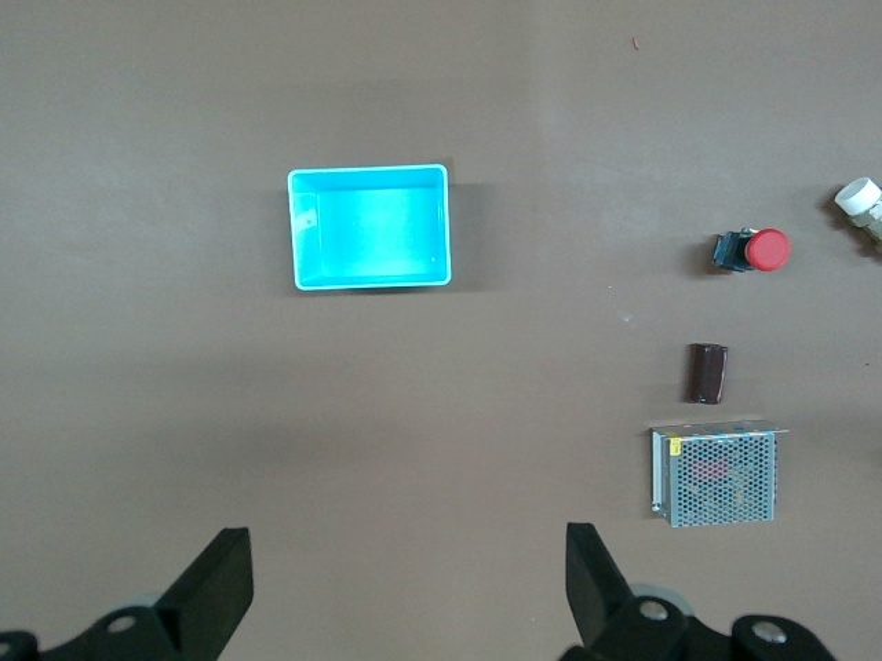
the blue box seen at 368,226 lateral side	Left.
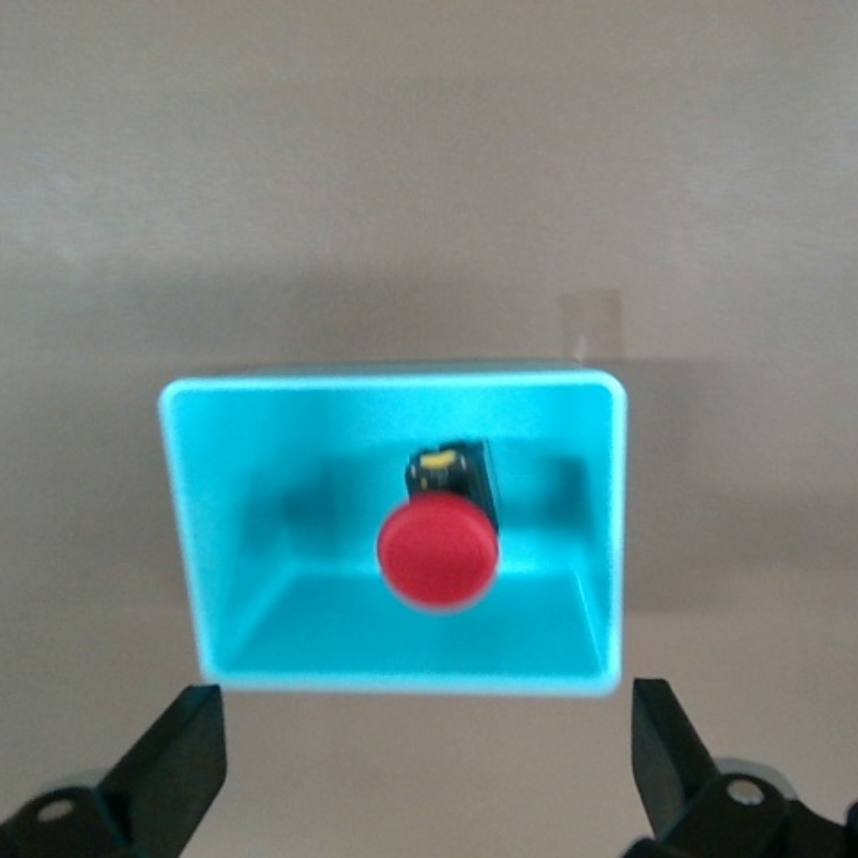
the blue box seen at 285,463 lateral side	Left.
